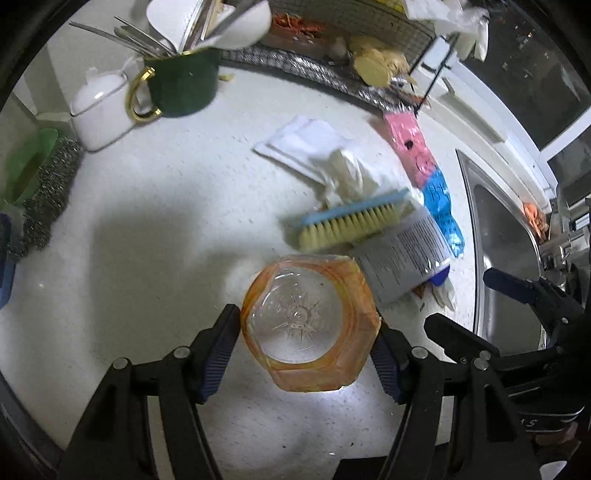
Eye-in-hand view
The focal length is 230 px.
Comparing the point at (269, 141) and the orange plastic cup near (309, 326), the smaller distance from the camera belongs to the orange plastic cup near (309, 326).
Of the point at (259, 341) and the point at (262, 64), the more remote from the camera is the point at (262, 64).
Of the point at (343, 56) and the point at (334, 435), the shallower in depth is the point at (334, 435).
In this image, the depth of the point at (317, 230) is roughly 0.166 m.
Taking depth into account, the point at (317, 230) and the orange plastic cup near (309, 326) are 0.095 m apart.
